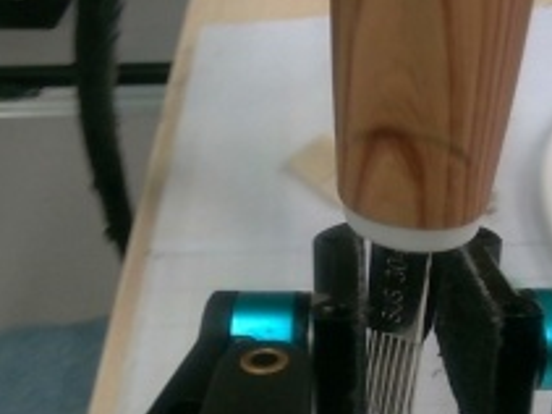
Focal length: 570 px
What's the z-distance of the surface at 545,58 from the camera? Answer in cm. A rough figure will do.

36 cm

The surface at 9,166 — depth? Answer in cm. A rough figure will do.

130 cm

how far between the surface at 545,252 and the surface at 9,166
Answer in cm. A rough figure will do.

125 cm

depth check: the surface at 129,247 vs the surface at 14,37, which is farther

the surface at 14,37

